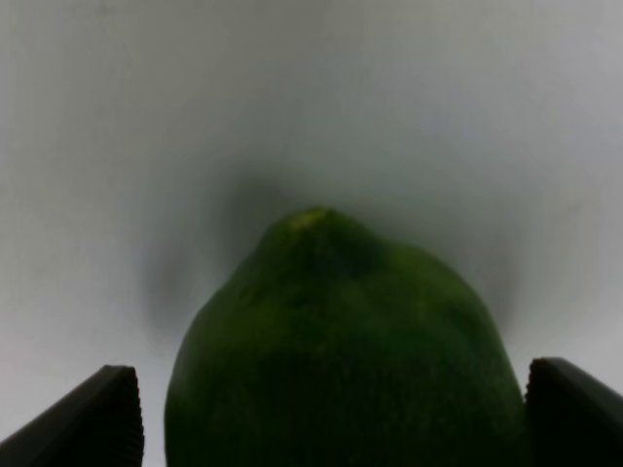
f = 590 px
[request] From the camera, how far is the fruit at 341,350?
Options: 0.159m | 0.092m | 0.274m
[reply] 0.092m
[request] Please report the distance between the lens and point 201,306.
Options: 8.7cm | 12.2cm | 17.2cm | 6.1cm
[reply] 12.2cm
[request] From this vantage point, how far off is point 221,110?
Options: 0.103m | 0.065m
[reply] 0.103m
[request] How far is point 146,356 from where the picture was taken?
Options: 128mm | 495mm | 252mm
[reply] 128mm
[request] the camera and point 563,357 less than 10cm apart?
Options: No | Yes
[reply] No
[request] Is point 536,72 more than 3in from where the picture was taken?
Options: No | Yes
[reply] Yes
